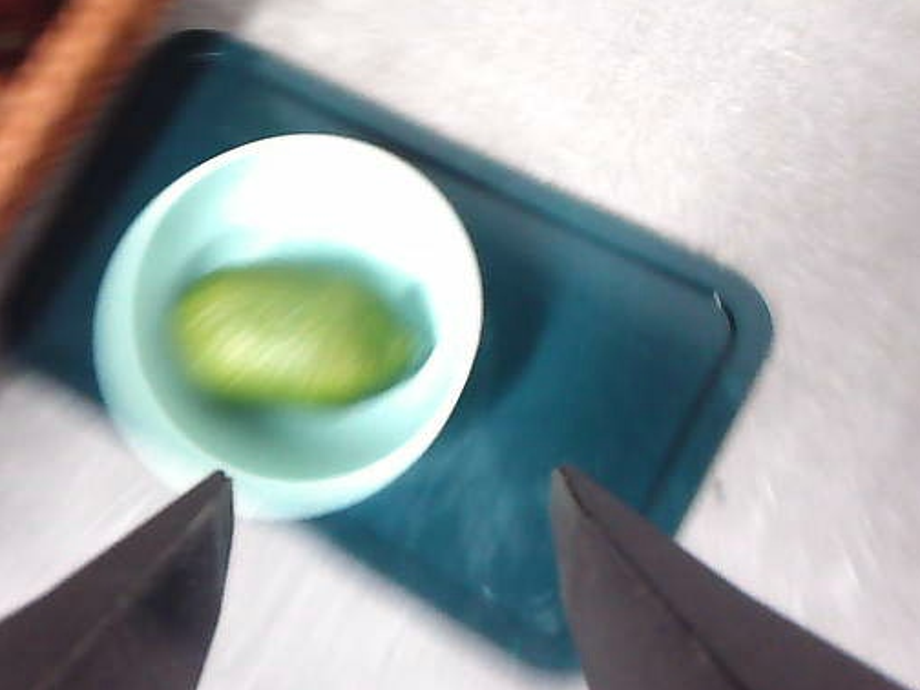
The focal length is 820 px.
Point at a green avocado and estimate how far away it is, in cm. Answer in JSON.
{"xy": [300, 336], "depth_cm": 26.2}
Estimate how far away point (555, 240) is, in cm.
31.0
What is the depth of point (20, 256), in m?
0.339
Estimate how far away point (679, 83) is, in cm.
31.8
